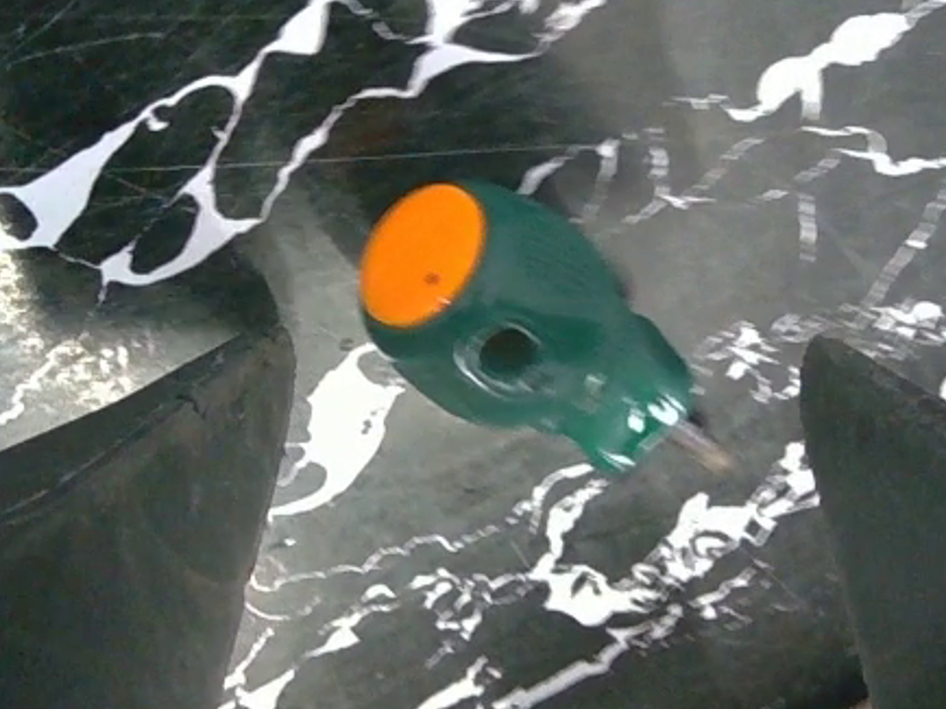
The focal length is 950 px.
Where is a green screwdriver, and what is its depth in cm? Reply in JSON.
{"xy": [500, 319], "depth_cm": 12.8}
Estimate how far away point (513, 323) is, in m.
0.129
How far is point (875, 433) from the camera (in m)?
0.116
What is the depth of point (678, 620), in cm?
23.1
